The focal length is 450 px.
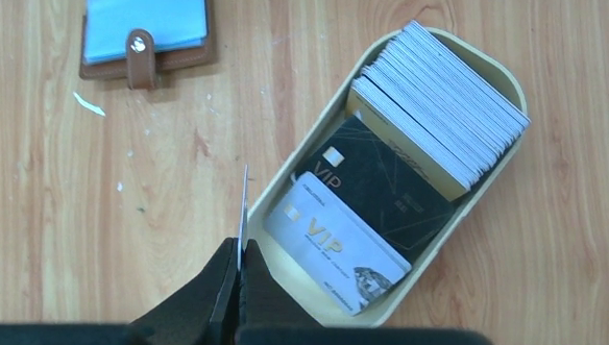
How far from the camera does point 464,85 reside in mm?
253

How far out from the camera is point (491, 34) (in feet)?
1.028

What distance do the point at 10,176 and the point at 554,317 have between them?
1.335ft

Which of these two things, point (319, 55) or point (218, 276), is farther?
point (319, 55)

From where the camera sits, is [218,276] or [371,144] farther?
[371,144]

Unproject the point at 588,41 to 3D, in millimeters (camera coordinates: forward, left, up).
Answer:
(306, -179, 83)

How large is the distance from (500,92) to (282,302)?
22.5 cm

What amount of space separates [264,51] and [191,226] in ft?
0.455

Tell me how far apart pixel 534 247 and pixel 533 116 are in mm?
84

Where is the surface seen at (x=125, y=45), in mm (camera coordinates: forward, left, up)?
(323, 132, 94)

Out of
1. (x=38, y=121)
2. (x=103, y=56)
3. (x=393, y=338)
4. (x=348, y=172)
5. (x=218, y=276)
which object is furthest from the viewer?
(x=38, y=121)

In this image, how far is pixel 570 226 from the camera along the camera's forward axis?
11.63 inches

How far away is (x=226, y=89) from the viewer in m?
0.330

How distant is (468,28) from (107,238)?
297mm

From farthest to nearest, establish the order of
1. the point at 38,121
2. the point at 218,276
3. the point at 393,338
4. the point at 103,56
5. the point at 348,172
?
the point at 38,121
the point at 103,56
the point at 348,172
the point at 218,276
the point at 393,338

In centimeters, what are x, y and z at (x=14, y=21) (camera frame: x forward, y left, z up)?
(35.7, 24.4, 12.8)

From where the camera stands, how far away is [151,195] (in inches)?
12.89

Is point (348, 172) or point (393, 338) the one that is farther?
point (348, 172)

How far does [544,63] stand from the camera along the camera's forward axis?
0.308m

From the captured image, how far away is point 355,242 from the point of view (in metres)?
0.278

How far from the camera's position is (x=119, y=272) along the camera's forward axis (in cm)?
32.4

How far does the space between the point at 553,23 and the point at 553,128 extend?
6.9cm

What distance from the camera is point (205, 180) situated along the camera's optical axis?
324 mm
